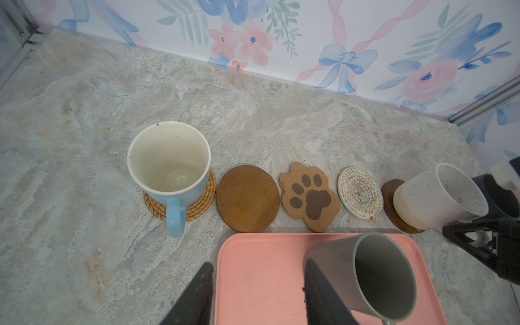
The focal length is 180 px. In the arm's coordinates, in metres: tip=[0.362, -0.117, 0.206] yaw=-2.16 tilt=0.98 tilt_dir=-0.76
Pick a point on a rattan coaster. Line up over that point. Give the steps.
Rattan coaster: at (199, 207)
Where the gripper would land: (220, 273)
Gap right in the picture: about -0.040 m
Gap up in the picture: about 0.085 m
Picture right, in the arm's axes = (cos(yaw), sin(yaw)) = (cos(-2.16), sin(-2.16)) = (-0.556, -0.831)
Picture up, in the arm's axes = (-sin(yaw), cos(yaw)) = (0.831, -0.556)
Move = gap right * picture right + gap up * picture up = -0.040 * (-0.556, -0.831) + 0.085 * (0.831, -0.556) = (0.093, -0.014) m
Target = tip + move = (0.362, -0.117) + (0.093, -0.014) = (0.455, -0.131) m
Distance to move = sqrt(0.093^2 + (-0.014)^2) = 0.094 m
Lined up to begin with (within 0.02 m)? 0.094 >= 0.02, so no
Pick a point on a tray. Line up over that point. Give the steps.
Tray: at (259, 296)
Where the gripper would land: (220, 273)
Gap right in the picture: about 0.056 m
Gap up in the picture: about -0.026 m
Picture right, in the arm's axes = (cos(yaw), sin(yaw)) = (cos(-2.16), sin(-2.16)) = (-0.556, -0.831)
Picture up, in the arm's axes = (-sin(yaw), cos(yaw)) = (0.831, -0.556)
Move = gap right * picture right + gap up * picture up = 0.056 * (-0.556, -0.831) + (-0.026) * (0.831, -0.556) = (-0.053, -0.032) m
Target = tip + move = (0.362, -0.117) + (-0.053, -0.032) = (0.309, -0.149) m
Distance to move = sqrt((-0.053)^2 + (-0.032)^2) = 0.062 m
Lined up to begin with (within 0.02 m)? 0.062 >= 0.02, so no
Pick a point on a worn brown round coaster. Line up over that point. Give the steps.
Worn brown round coaster: at (248, 195)
Where the gripper would land: (220, 273)
Gap right in the picture: about 0.036 m
Gap up in the picture: about 0.107 m
Picture right, in the arm's axes = (cos(yaw), sin(yaw)) = (cos(-2.16), sin(-2.16)) = (-0.556, -0.831)
Picture up, in the arm's axes = (-sin(yaw), cos(yaw)) = (0.831, -0.556)
Move = gap right * picture right + gap up * picture up = 0.036 * (-0.556, -0.831) + 0.107 * (0.831, -0.556) = (0.069, -0.089) m
Target = tip + move = (0.362, -0.117) + (0.069, -0.089) = (0.431, -0.206) m
Distance to move = sqrt(0.069^2 + (-0.089)^2) = 0.113 m
Lined up to begin with (within 0.02 m)? 0.113 >= 0.02, so no
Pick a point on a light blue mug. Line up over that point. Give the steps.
Light blue mug: at (168, 159)
Where the gripper would land: (220, 273)
Gap right in the picture: about -0.088 m
Gap up in the picture: about 0.134 m
Picture right, in the arm's axes = (cos(yaw), sin(yaw)) = (cos(-2.16), sin(-2.16)) = (-0.556, -0.831)
Picture up, in the arm's axes = (-sin(yaw), cos(yaw)) = (0.831, -0.556)
Move = gap right * picture right + gap up * picture up = -0.088 * (-0.556, -0.831) + 0.134 * (0.831, -0.556) = (0.160, -0.001) m
Target = tip + move = (0.362, -0.117) + (0.160, -0.001) = (0.522, -0.118) m
Distance to move = sqrt(0.160^2 + (-0.001)^2) = 0.160 m
Lined up to begin with (within 0.02 m)? 0.160 >= 0.02, so no
